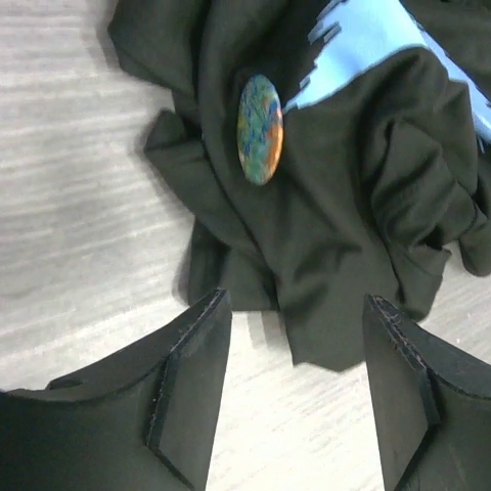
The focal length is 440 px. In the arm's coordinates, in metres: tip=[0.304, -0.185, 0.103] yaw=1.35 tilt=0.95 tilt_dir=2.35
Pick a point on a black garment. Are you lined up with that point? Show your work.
Black garment: pixel (388, 186)
Spot straight below the gripper: (194, 268)
Gap right in the image ≈ 0.066 m
Gap up in the image ≈ 0.038 m
Image right, in the arm's axes = (cos(yaw), sin(yaw)) = (cos(1.35), sin(1.35)) = (0.219, 0.976)
Image up, in the arm's axes = (-sin(yaw), cos(yaw)) = (-0.976, 0.219)
Move = gap right · image right + gap up · image up = 0.066 · (0.219, 0.976) + 0.038 · (-0.976, 0.219) = (-0.023, 0.073) m
Goal = tip + move = (0.304, -0.185) + (-0.023, 0.073) = (0.281, -0.112) m
Length of the move = √((-0.023)² + 0.073²) = 0.077 m
Lined up (within 0.02 m)? 0.077 ≥ 0.02, so no
